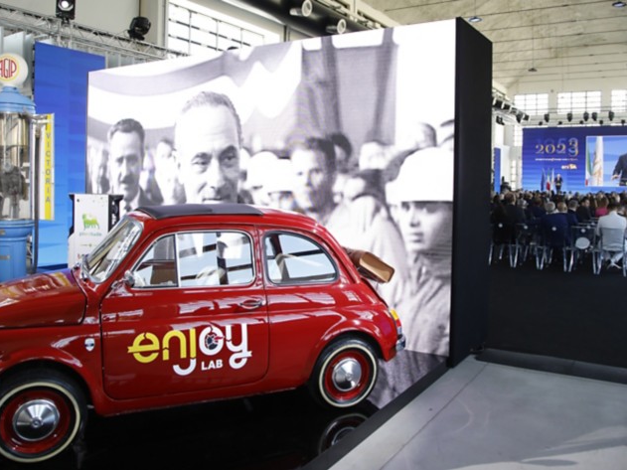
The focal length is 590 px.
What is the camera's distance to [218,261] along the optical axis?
335 cm

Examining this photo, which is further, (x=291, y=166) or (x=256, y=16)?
(x=256, y=16)

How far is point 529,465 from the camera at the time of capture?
3204 millimetres

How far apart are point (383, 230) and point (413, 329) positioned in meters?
0.90

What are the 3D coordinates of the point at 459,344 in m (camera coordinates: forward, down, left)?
(4.90, 0.91, -1.22)

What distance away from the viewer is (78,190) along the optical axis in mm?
10873

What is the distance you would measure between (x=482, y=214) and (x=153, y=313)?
321 centimetres

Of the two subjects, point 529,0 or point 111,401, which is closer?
point 111,401

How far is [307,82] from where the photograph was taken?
5.50m

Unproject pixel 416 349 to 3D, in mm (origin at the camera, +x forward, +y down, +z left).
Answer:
(5037, 977, -884)

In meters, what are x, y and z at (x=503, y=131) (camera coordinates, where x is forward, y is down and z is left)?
(36.21, -6.37, -11.71)

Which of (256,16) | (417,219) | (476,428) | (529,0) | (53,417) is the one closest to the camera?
(53,417)

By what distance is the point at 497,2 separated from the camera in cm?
2084

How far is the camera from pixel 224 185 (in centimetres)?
609

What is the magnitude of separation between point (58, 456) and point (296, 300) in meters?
1.45

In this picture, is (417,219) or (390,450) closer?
(390,450)

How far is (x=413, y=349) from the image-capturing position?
16.6 ft

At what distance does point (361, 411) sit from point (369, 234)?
196cm

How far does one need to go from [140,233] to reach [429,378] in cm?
242

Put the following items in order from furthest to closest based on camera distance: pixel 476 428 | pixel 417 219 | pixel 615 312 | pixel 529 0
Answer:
pixel 529 0 > pixel 615 312 > pixel 417 219 > pixel 476 428

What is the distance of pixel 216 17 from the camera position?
633 inches

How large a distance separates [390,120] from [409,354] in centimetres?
200

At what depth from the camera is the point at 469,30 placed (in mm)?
4862
